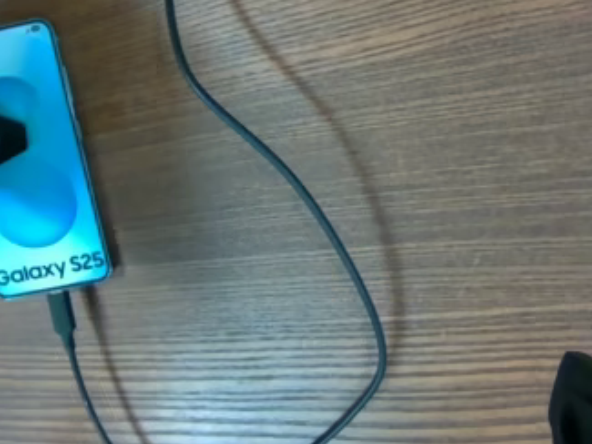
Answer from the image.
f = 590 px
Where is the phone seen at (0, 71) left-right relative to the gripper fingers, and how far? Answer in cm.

14.1 cm left

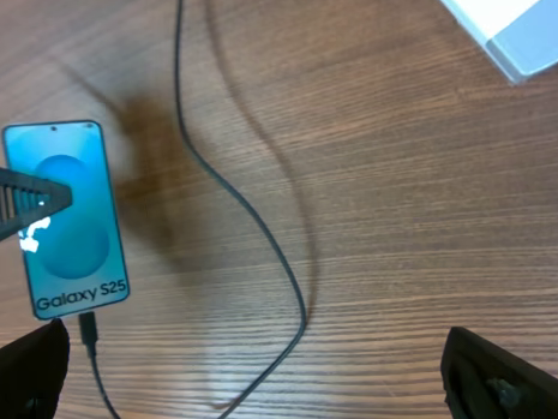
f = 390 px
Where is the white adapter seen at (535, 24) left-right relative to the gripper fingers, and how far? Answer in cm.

14.7 cm right

